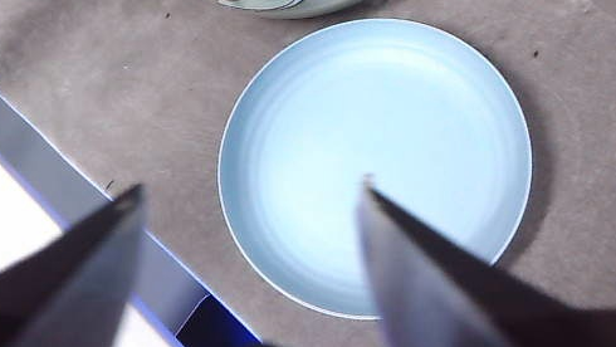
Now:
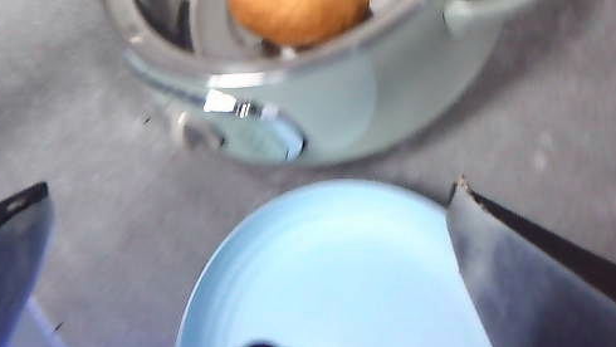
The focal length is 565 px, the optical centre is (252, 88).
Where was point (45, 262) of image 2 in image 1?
[90, 140]
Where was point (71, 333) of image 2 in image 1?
[120, 190]
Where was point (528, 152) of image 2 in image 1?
out of view
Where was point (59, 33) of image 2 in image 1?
out of view
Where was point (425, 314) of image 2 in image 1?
[424, 114]
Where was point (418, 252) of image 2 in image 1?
[414, 69]
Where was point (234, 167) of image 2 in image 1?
[250, 38]
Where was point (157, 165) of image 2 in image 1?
[181, 48]
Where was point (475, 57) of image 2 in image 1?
out of view
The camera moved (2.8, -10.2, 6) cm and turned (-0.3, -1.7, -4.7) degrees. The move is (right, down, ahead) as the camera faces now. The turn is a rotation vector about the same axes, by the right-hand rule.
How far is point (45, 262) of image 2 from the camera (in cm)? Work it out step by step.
Match in image 1: (90, 140)
Lens distortion: small
With the camera's turn undone = (90, 140) rotated by (0.3, 1.7, 4.7) degrees = (104, 124)
Parallax in y = 124 - 262 = -138 px
Pixels from centre = 124 - 88 = 36 px
Depth = (focal length * move down - pixels from centre * move ahead) / parallax = (565 * (-10.2) - 36 * 6) / (-138) = (-5763 - 216) / (-138) = -5979 / (-138) = 43.3 cm
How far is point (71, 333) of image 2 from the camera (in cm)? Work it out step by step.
Match in image 1: (120, 190)
Lens distortion: small
With the camera's turn undone = (120, 190) rotated by (0.3, 1.7, 4.7) degrees = (130, 176)
Parallax in y = 176 - 333 = -157 px
Pixels from centre = 176 - 88 = 88 px
Depth = (focal length * move down - pixels from centre * move ahead) / parallax = (565 * (-10.2) - 88 * 6) / (-157) = (-5763 - 528) / (-157) = -6291 / (-157) = 40.1 cm
